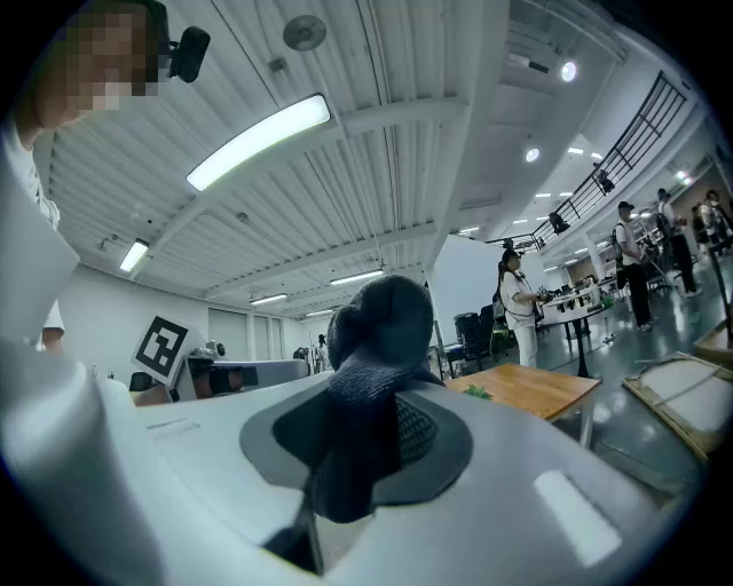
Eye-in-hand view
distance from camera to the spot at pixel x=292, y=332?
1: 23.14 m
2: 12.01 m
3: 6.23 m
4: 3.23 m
3
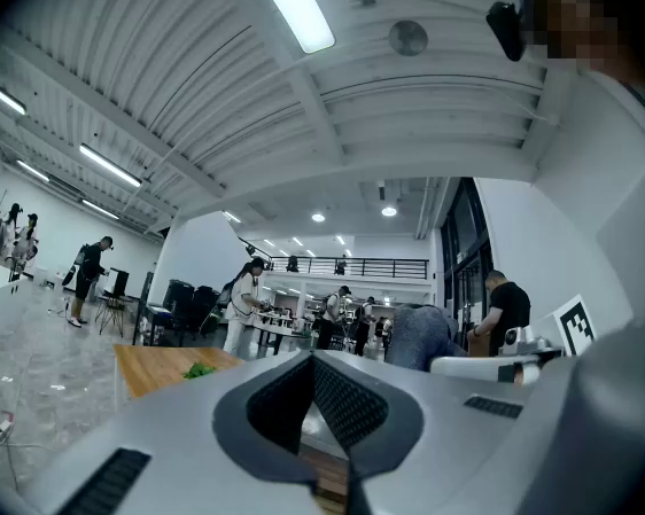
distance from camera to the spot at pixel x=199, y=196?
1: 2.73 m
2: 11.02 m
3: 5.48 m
1
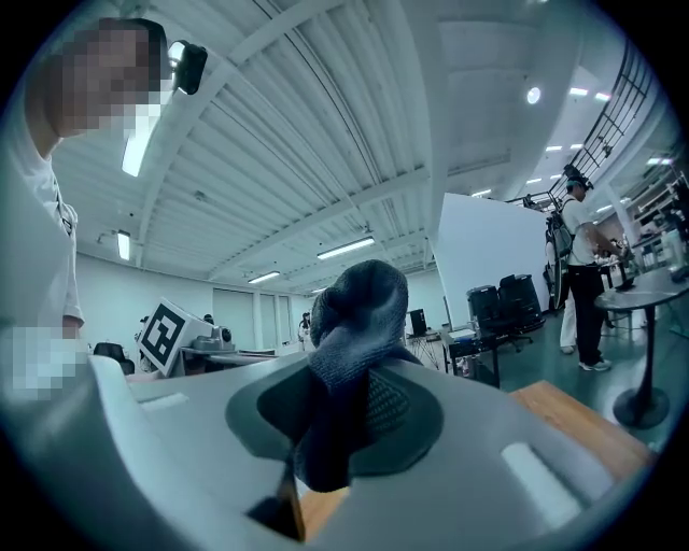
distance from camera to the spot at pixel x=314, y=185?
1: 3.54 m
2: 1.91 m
2
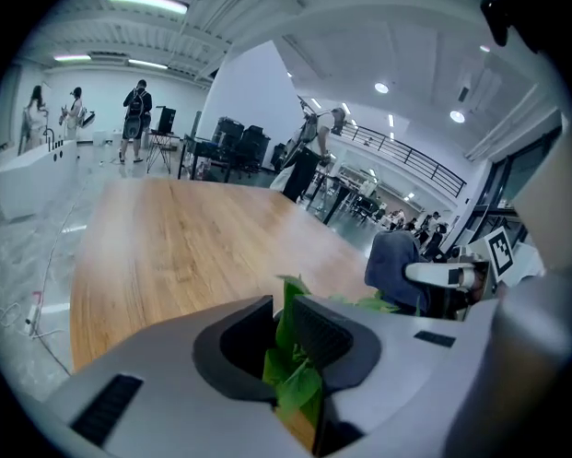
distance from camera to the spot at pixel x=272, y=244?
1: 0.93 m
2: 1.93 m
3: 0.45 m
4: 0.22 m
3
